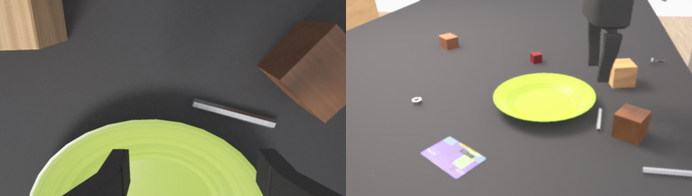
Prompt: Distance from camera: which is greater, the spot at (182, 35) or the cube seen at (311, 67)?
Response: My answer is the spot at (182, 35).

Prompt: Determine the additional camera distance of the spot at (65, 114) over the block seen at (31, 24). I need it in millimetres.
Response: by 62 millimetres

Prompt: How much is the distance from the spot at (63, 138) to the block seen at (31, 24) in millimetres?
Response: Roughly 96 millimetres in a straight line.

